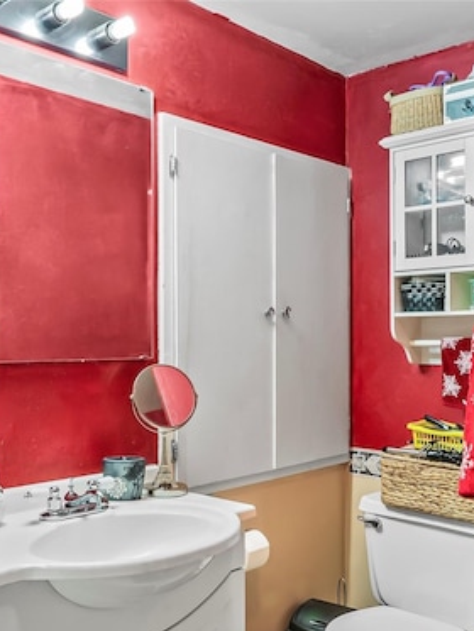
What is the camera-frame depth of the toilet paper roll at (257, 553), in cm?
188.5
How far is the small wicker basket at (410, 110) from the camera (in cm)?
230.5
